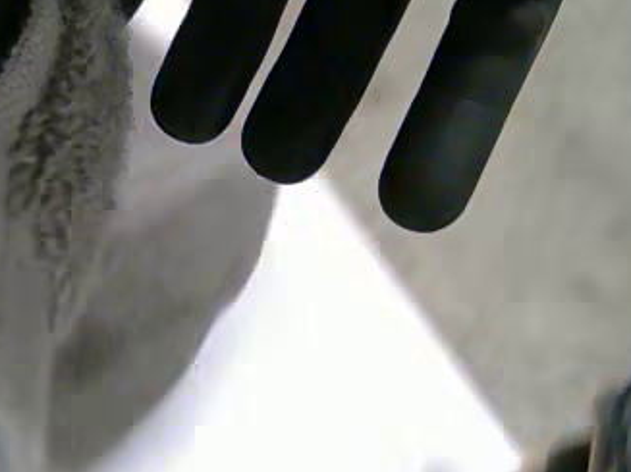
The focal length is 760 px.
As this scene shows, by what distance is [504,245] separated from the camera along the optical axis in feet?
1.908

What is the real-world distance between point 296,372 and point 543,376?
0.909ft

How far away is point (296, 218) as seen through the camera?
1.694ft

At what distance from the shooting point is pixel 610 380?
1.893ft

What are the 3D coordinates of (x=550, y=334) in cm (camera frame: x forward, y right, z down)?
(58.4, 16.6, 7.0)

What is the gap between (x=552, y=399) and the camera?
59.0cm

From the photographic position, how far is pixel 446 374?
56.8 centimetres

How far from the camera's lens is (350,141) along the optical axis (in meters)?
0.602

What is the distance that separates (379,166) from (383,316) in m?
0.126

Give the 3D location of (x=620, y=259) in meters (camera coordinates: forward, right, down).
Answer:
(0.561, 0.206, 0.015)

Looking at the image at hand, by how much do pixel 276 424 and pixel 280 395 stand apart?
0.020 m

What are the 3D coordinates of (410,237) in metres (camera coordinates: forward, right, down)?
(0.601, 0.070, 0.001)

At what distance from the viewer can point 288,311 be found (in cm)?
41.3

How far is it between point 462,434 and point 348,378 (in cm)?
12.8

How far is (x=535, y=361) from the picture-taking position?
1.936 ft

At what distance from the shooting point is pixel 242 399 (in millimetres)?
323

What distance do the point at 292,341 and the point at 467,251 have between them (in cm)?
23.6

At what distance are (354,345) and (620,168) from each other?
232mm
